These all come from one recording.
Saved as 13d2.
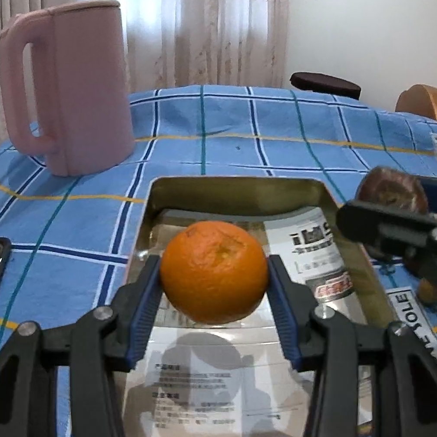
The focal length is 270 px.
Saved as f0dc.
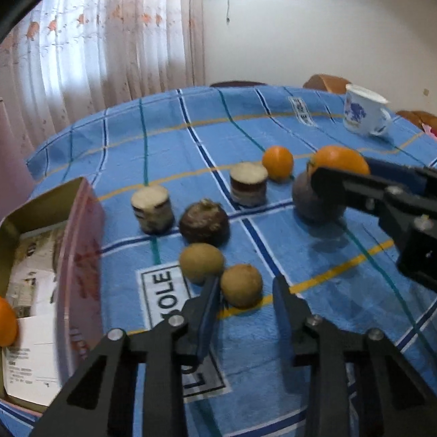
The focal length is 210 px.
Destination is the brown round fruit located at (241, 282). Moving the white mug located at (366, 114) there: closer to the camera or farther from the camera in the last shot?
closer
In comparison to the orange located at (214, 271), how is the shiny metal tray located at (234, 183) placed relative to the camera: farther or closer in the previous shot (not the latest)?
farther
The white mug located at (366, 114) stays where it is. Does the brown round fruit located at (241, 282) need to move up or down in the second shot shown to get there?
up
